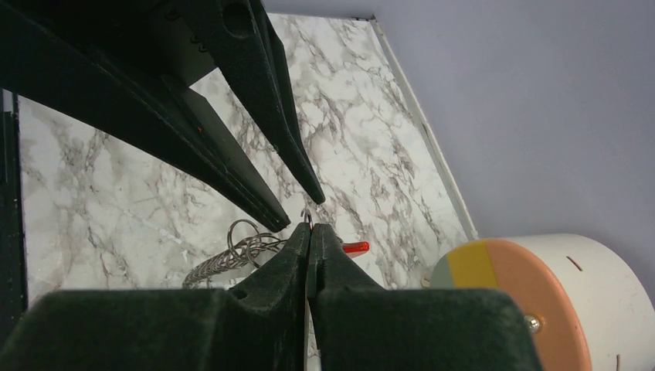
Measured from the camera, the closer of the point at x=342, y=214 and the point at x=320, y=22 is the point at x=342, y=214.
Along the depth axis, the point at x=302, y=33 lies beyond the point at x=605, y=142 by 10.5 inches.
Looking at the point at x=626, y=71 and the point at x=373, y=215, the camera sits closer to the point at x=626, y=71.
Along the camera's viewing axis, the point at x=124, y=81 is 3.6 inches out.
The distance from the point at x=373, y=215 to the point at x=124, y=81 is 21.9 inches.
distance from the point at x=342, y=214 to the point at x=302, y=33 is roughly 16.8 inches
